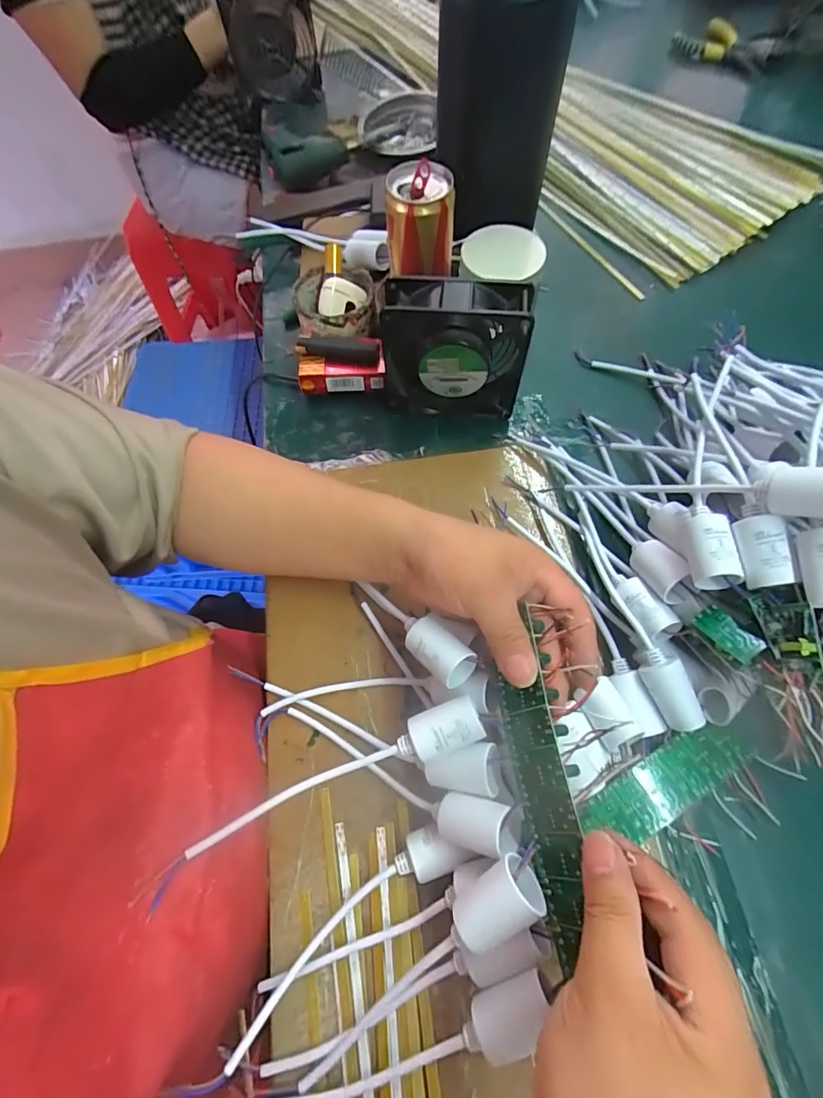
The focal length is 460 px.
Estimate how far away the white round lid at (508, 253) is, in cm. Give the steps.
Opposite edges: (460, 253), (546, 253)
Actual size ~ 8.6 cm
Size in the image = 546 - 460 = 86 px
Distance from the camera = focal length * actual size / size in the image = 460 * 8.6 / 86 = 46.0 cm
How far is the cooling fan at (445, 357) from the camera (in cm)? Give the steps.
Opposite edges: (378, 331), (533, 331)
Actual size ~ 13.8 cm
Size in the image = 533 - 378 = 155 px
Distance from the camera = focal length * actual size / size in the image = 460 * 13.8 / 155 = 41.0 cm
